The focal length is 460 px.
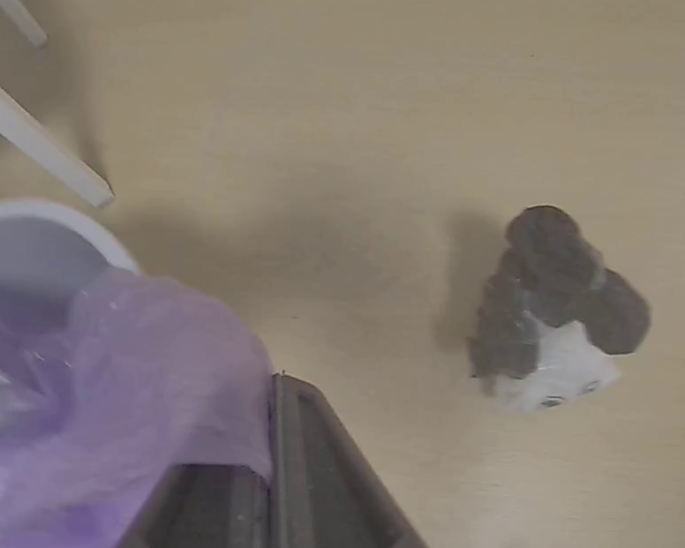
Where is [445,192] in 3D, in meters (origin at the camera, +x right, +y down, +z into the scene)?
(0.104, -0.077, 0.453)

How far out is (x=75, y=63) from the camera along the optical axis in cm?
56.4

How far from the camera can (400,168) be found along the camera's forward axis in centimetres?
46.5

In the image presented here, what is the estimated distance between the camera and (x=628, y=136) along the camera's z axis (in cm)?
44.4

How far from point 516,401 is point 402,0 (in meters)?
0.48

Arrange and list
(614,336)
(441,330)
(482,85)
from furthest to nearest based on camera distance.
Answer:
(482,85)
(441,330)
(614,336)

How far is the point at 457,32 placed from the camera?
1.646ft

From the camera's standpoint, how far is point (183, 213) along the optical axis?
478 mm

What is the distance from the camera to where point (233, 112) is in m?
0.51

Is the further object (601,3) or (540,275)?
(601,3)

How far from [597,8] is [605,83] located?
12.2 cm

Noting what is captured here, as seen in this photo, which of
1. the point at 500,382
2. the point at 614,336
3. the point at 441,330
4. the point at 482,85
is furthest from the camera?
the point at 482,85

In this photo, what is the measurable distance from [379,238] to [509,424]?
0.20 metres

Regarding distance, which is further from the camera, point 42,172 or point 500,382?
point 42,172

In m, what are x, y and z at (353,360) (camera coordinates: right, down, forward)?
(0.011, 0.077, 0.423)

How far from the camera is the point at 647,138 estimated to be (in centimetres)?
44.1

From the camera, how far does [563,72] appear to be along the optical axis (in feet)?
1.55

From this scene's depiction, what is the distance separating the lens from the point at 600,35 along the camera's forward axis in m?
0.48

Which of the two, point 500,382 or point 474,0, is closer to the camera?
point 500,382

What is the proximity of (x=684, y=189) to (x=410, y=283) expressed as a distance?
30.4cm

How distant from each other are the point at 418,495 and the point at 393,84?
0.41 meters

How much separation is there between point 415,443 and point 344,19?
0.48m

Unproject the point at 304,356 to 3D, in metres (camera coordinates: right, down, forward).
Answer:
(-0.033, 0.076, 0.428)
